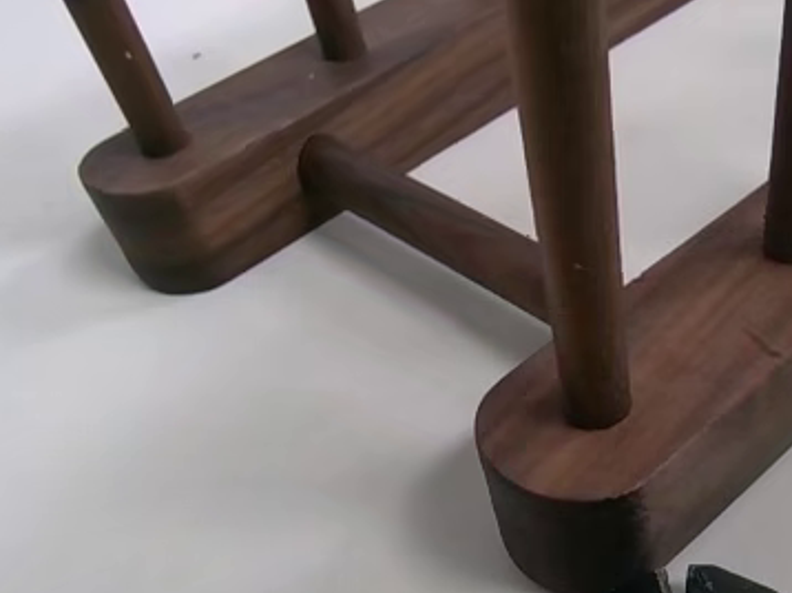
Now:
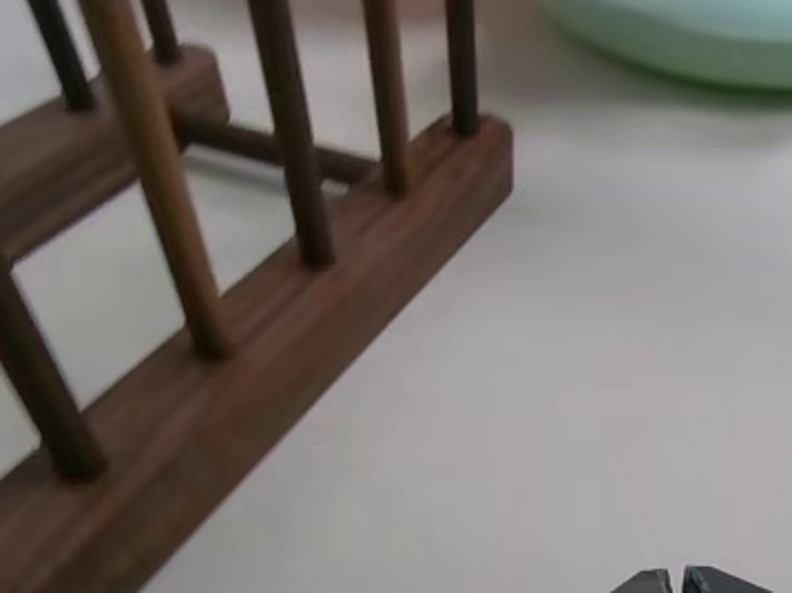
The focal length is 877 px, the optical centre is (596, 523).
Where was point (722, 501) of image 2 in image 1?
out of view
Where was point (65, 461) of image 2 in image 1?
[789, 227]
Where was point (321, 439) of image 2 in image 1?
out of view
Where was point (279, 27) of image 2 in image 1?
out of view
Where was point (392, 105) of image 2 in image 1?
out of view
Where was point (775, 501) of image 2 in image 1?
out of view
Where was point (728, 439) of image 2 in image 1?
out of view
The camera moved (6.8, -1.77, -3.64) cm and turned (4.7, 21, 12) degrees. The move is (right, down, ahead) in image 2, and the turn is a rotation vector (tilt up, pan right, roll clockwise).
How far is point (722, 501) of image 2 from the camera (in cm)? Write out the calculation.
Match in image 1: out of view, so can't triangulate
Depth by eye ≈ 18.7 cm
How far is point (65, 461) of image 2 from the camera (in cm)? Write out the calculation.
Match in image 1: (789, 227)
Lens distortion: too large to triangulate
Depth by eye ≈ 15.0 cm
